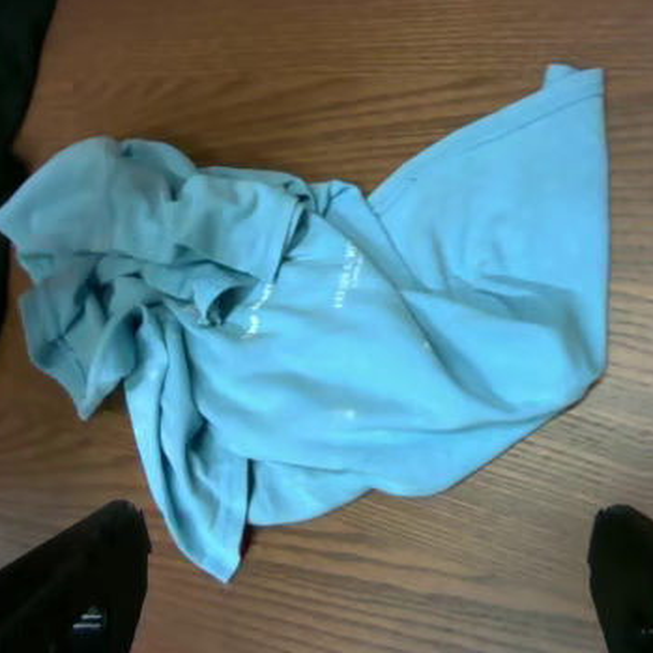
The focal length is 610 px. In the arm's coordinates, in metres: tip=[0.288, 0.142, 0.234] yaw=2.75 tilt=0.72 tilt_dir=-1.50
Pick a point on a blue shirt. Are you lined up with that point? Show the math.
Blue shirt: at (345, 335)
Where the gripper would land if lowered straight down: (539, 468)
Gap right in the image ≈ -0.098 m
Gap up in the image ≈ 0.071 m
Image right, in the arm's axes = (cos(yaw), sin(yaw)) = (cos(2.75), sin(2.75)) = (-0.924, 0.382)
Image up, in the arm's axes = (-sin(yaw), cos(yaw)) = (-0.382, -0.924)
Move = gap right · image right + gap up · image up = -0.098 · (-0.924, 0.382) + 0.071 · (-0.382, -0.924) = (0.063, -0.103) m
Goal = tip + move = (0.288, 0.142) + (0.063, -0.103) = (0.351, 0.039) m
Length of the move = √(0.063² + (-0.103)²) = 0.121 m
Lined up (within 0.02 m)? 0.121 ≥ 0.02, so no
